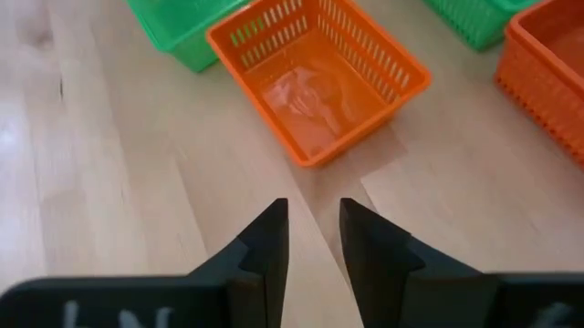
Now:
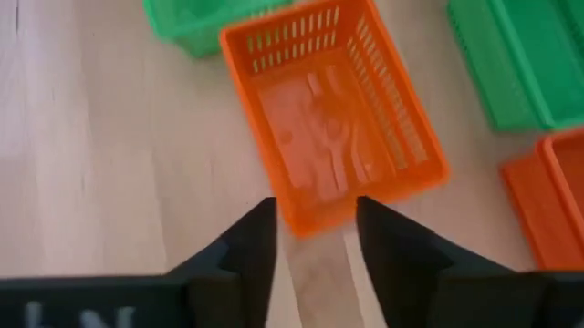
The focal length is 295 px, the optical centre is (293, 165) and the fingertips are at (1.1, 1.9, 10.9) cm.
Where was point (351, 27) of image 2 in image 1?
[316, 6]
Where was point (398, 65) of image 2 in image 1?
[363, 16]
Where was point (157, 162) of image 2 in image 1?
[181, 164]
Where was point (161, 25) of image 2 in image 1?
[159, 40]
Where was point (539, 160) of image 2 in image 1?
[514, 42]
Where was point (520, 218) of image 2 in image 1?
[530, 114]
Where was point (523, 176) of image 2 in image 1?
[513, 70]
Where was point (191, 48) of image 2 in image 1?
[190, 64]
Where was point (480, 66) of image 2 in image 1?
[441, 2]
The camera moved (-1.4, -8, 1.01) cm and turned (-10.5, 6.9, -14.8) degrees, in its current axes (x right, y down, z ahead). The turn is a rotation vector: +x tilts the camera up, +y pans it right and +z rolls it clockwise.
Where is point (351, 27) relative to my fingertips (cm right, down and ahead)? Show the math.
Same point in image 1: (316, 6)
Lens distortion: small
With the camera's turn undone = (316, 6) rotated by (10.5, -6.9, 14.8) degrees = (333, -61)
Shift in y = -61 - 27 = -88 px
Pixels from centre = -61 - 165 = -226 px
Depth = (focal length · move down - pixels from centre · move ahead) / shift = (295 · (-8) - (-226) · 1.01) / (-88) = (-2360 - (-228.26)) / (-88) = -2131.74 / (-88) = 24.2 cm
Right of the camera = (x - centre x) · depth / focal length = (351 - 293) · 24.2 / 295 = 4.8 cm
Down from the camera = (y - centre y) · depth / focal length = (27 - 165) · 24.2 / 295 = -11.3 cm
Offset = (right, down, depth) - fingertips = (4.8, -11.3, 24.2) - (1.1, 1.9, 10.9) = (3.7, -13.2, 13.3) cm
Would the fingertips close on that exact spot? no
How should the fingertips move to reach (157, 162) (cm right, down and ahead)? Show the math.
Same point in image 1: (181, 164)
Lens distortion: small
With the camera's turn undone = (181, 164) rotated by (10.5, -6.9, 14.8) degrees = (146, 72)
Shift in y = 72 - 162 = -90 px
Pixels from centre = 72 - 165 = -93 px
Depth = (focal length · move down - pixels from centre · move ahead) / shift = (295 · (-8) - (-93) · 1.01) / (-90) = (-2360 - (-93.93)) / (-90) = -2266.07 / (-90) = 25.2 cm
Right of the camera = (x - centre x) · depth / focal length = (157 - 293) · 25.2 / 295 = -11.6 cm
Down from the camera = (y - centre y) · depth / focal length = (162 - 165) · 25.2 / 295 = -0.3 cm
Offset = (right, down, depth) - fingertips = (-11.6, -0.3, 25.2) - (1.1, 1.9, 10.9) = (-12.7, -2.2, 14.3) cm
Would the fingertips close on that exact spot? no
